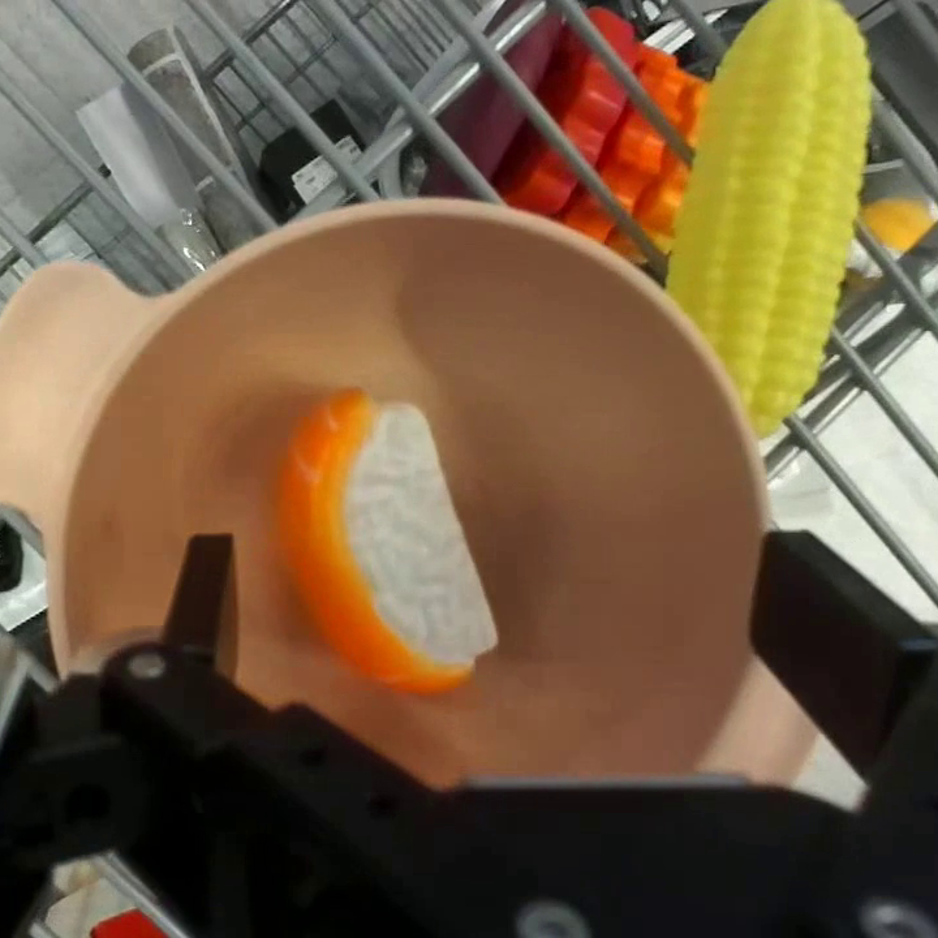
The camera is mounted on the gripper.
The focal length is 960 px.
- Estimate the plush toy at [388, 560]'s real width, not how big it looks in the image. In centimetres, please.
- 3.6 centimetres.
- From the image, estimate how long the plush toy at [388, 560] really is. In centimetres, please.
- 6.1 centimetres.
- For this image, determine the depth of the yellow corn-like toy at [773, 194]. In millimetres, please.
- 188 millimetres.
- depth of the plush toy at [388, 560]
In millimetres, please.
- 193 millimetres.
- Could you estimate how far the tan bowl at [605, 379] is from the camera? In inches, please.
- 7.1 inches.
